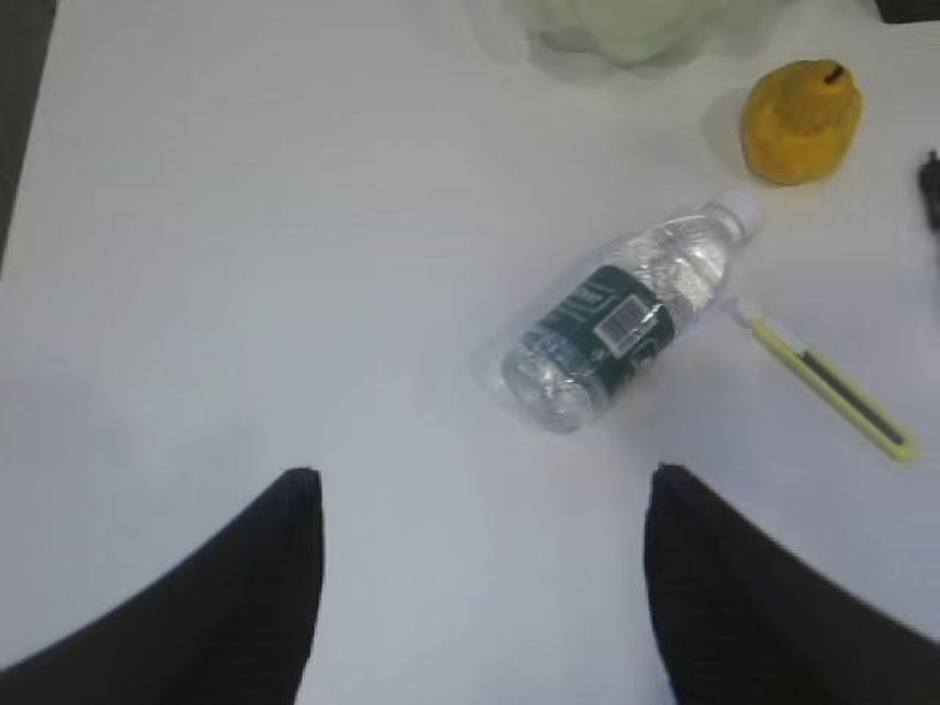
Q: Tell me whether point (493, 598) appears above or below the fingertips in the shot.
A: Below.
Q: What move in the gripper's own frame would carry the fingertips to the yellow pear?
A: Right by 0.19 m, up by 0.04 m, forward by 0.34 m.
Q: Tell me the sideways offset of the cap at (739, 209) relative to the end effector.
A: Right by 0.15 m.
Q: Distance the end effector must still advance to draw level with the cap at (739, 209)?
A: 0.32 m.
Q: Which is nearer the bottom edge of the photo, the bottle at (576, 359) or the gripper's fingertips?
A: The gripper's fingertips.
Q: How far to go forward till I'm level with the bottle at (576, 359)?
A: 0.24 m.
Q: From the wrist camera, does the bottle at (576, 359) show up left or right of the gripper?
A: Right.
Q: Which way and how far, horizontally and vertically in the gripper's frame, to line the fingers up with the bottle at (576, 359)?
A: Right by 0.05 m, down by 0.08 m.
